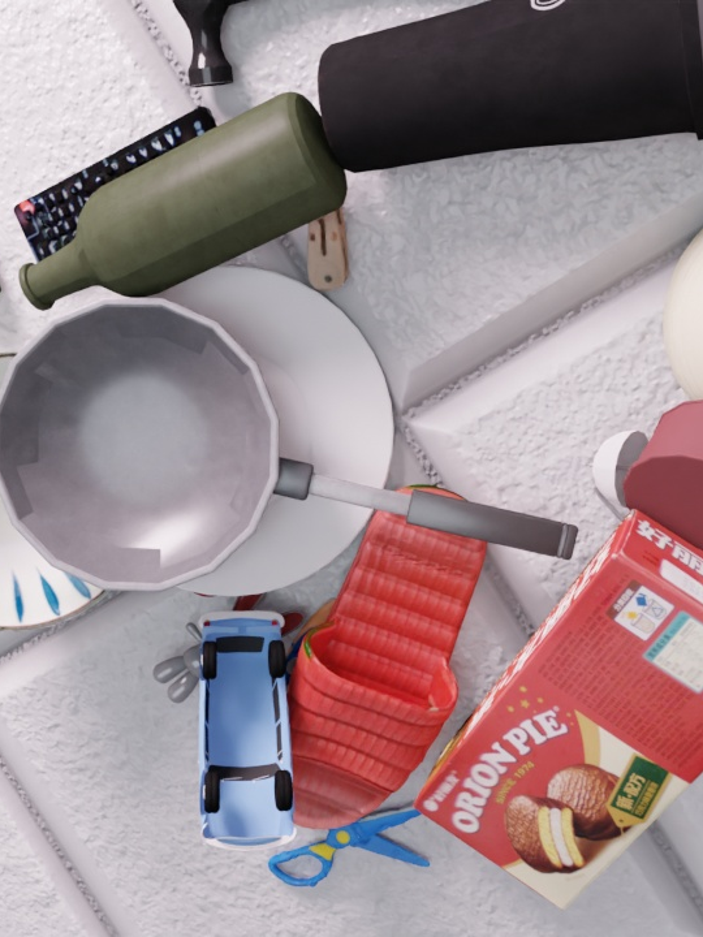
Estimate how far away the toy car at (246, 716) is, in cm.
73.9
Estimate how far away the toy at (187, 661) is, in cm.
80.4
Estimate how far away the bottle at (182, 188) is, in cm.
70.9
